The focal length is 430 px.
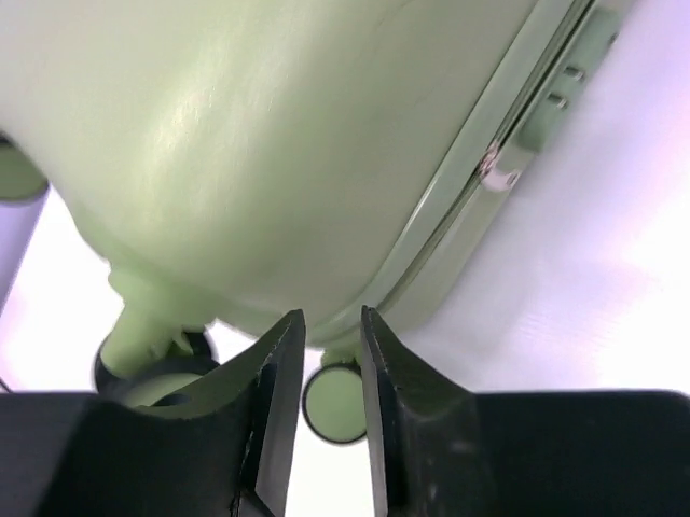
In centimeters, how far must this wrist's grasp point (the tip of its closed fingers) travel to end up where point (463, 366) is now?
17.7

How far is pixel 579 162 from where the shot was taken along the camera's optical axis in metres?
0.289

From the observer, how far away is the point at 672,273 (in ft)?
0.813

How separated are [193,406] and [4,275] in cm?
84.4

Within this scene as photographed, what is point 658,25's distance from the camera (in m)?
0.289

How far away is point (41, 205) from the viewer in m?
0.716

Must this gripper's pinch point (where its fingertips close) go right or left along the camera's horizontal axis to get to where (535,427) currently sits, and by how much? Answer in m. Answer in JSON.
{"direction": "right", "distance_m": 0.019}

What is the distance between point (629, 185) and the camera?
272 mm

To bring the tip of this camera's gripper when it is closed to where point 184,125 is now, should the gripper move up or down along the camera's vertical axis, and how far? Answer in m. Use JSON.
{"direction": "up", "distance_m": 0.061}

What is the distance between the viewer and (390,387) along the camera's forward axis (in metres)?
0.080

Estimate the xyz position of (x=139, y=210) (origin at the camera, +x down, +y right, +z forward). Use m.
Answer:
(-0.017, -0.067, 0.138)

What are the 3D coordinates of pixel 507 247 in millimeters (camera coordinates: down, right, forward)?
(-10, 112, 298)

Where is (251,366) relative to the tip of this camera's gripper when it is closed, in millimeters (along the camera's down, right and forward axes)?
(3, -15, -58)

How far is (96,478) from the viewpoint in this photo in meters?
0.035

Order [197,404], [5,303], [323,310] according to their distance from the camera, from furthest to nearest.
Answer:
[5,303] > [323,310] > [197,404]

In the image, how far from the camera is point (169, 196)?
0.136 m

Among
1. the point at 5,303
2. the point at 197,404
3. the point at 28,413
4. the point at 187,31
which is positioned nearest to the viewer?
the point at 28,413

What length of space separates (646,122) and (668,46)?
55 millimetres

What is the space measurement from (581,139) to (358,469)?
285 millimetres

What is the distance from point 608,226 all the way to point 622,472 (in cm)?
28.6

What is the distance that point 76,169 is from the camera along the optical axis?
143 mm

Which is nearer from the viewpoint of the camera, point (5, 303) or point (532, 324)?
point (532, 324)

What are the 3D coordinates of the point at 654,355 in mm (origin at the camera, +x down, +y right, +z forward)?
(54, 177, 243)

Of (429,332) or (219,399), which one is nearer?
(219,399)

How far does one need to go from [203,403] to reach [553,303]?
0.851 feet

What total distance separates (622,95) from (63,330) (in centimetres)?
66.3
